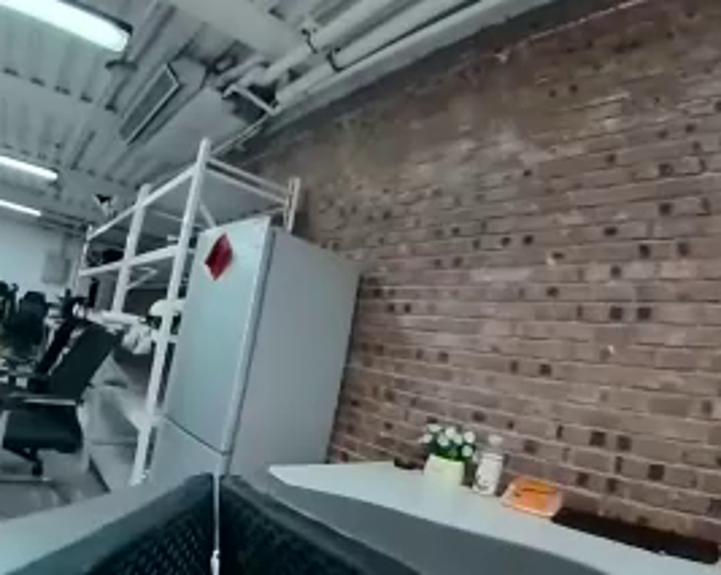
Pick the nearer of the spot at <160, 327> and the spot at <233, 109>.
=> The spot at <160, 327>
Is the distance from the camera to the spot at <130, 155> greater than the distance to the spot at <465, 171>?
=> Yes
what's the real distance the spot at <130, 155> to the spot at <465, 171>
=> 3.48 meters
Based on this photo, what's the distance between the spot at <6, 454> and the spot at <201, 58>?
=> 2.95 meters
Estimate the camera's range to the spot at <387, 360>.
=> 1.68 meters
